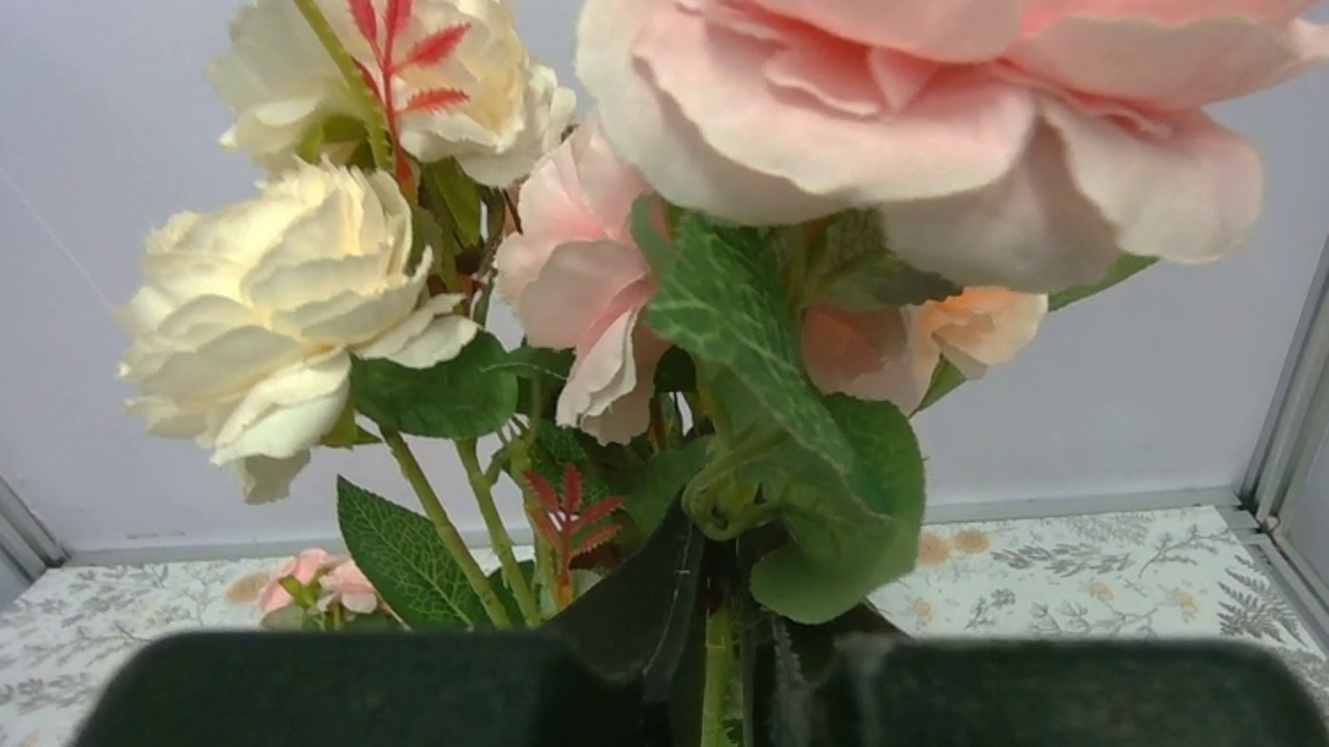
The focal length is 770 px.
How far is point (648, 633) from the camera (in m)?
0.08
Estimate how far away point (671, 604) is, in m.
0.09
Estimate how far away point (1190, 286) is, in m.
0.58
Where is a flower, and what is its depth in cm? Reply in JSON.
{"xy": [283, 288], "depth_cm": 12.1}
